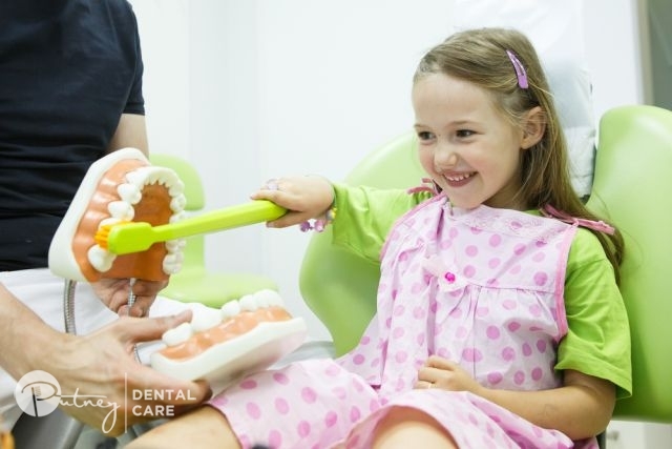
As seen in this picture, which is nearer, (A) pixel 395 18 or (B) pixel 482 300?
(B) pixel 482 300

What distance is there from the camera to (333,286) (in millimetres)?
864

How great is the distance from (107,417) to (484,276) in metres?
0.43

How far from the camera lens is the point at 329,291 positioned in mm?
864

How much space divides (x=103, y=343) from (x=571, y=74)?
682 mm

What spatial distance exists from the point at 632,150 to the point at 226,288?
82 centimetres

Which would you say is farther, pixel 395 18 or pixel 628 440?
pixel 395 18

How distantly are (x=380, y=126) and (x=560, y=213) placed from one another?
989 mm

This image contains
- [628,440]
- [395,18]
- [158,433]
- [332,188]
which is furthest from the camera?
[395,18]

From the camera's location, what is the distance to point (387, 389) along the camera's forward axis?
0.70 m

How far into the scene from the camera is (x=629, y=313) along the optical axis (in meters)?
0.71

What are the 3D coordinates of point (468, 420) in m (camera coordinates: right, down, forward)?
(0.11, 0.16, 0.53)

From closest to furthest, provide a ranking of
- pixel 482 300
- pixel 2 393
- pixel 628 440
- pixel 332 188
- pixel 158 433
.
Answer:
pixel 158 433, pixel 2 393, pixel 482 300, pixel 332 188, pixel 628 440

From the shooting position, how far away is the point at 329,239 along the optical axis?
0.88 metres

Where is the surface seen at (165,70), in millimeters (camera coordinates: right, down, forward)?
(-450, -404, 1651)

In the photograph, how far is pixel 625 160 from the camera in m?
0.77

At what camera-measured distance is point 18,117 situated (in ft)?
2.37

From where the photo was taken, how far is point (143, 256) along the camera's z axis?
23.1 inches

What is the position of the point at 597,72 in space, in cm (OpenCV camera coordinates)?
(52, -30, 125)

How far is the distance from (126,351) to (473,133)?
44cm

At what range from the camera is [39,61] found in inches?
29.3

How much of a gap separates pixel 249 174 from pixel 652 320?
4.57ft

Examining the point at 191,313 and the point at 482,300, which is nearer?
the point at 191,313
